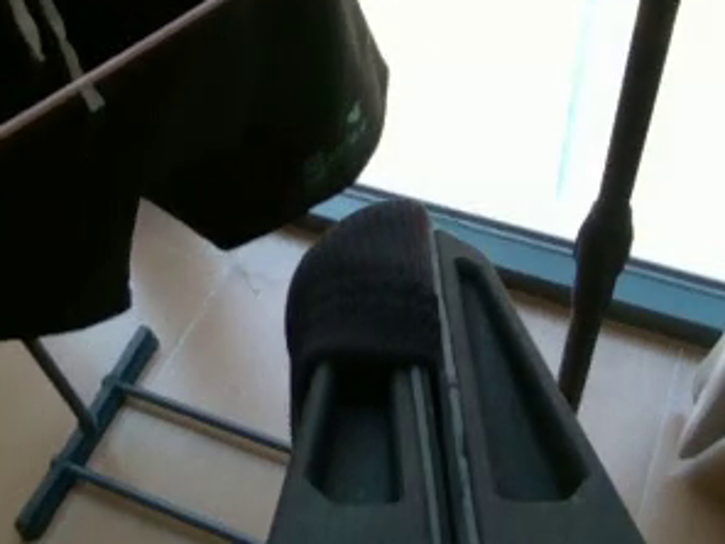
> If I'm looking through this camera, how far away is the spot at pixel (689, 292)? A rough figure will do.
~134 cm.
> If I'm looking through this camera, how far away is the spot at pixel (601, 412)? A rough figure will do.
~126 cm.
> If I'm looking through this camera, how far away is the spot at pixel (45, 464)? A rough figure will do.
~128 cm.
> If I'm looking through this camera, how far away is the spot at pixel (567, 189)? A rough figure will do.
~149 cm.
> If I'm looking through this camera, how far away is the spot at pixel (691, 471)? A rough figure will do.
~120 cm.
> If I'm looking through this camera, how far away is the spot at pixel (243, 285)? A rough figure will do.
~142 cm.
